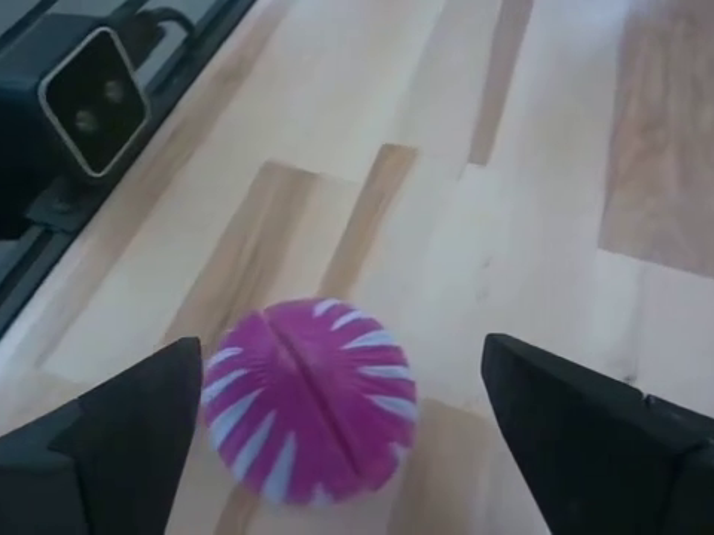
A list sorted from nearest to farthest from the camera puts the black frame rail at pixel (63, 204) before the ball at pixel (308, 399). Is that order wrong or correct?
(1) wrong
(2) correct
(1) wrong
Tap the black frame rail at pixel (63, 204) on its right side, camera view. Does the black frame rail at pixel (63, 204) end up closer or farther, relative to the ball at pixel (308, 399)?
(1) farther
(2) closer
(1) farther
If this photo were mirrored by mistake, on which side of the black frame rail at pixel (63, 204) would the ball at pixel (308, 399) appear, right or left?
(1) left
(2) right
(1) left
